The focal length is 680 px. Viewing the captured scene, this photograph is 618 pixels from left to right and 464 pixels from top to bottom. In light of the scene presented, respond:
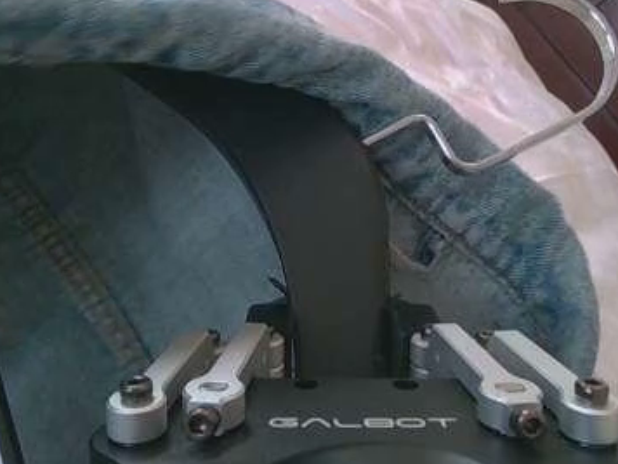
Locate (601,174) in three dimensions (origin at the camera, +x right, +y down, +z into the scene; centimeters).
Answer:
(49.8, -9.8, 115.0)

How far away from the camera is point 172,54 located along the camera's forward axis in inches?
7.12

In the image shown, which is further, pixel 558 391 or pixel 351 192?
pixel 351 192

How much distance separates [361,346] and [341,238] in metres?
0.031

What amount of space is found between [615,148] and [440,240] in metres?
2.675

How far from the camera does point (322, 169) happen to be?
0.206 m

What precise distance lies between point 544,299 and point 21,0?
190mm

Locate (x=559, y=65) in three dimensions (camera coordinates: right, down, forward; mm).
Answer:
(1023, -679, 2706)

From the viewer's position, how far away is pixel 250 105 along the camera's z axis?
207mm

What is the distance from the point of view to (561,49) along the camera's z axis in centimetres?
269.4

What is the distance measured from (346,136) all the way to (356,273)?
43 mm

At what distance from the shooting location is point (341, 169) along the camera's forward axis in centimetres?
20.8

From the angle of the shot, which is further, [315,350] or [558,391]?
[315,350]

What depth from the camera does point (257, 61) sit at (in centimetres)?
19.2

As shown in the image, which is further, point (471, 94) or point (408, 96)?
point (471, 94)

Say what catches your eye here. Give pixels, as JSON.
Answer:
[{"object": "clothes hanger", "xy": [330, 195]}]

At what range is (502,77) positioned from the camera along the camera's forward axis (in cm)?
110.2

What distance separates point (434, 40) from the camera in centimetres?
98.0
